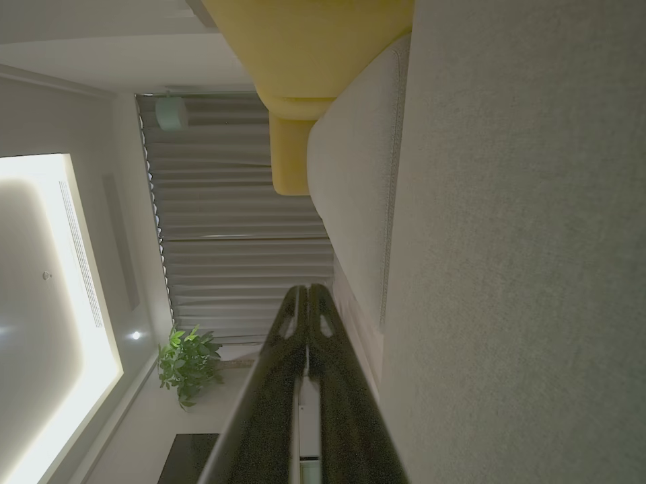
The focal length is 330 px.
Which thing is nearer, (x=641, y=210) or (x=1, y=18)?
(x=641, y=210)

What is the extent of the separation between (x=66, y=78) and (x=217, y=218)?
1807 millimetres

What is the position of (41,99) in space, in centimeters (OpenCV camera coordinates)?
(-211.1, -108.1, 239.6)

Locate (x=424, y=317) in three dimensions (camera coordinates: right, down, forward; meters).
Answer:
(0.089, 0.067, 0.291)

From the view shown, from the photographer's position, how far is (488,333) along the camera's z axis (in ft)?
0.653

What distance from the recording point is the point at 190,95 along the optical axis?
342.9 centimetres

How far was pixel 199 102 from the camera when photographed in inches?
136.17

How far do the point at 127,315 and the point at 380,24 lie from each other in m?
3.896

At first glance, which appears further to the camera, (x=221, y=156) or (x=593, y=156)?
(x=221, y=156)

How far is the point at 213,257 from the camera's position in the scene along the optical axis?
3.905 metres

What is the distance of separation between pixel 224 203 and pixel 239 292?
1109 millimetres

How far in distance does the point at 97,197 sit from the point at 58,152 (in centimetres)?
58.3

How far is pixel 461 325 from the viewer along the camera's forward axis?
0.751 feet

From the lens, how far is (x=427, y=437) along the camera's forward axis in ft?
0.907

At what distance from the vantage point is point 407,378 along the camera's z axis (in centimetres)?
32.9

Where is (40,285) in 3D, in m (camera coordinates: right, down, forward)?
(-2.195, 0.330, 2.395)

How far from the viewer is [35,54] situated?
1.762m

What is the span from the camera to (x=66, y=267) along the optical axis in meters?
2.687

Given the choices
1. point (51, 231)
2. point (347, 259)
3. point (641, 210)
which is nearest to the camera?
point (641, 210)

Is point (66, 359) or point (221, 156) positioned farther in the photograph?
point (221, 156)

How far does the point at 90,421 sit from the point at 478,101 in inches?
146.43

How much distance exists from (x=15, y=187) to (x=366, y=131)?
2710mm

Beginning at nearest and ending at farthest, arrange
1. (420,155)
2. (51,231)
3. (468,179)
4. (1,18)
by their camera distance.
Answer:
(468,179)
(420,155)
(1,18)
(51,231)
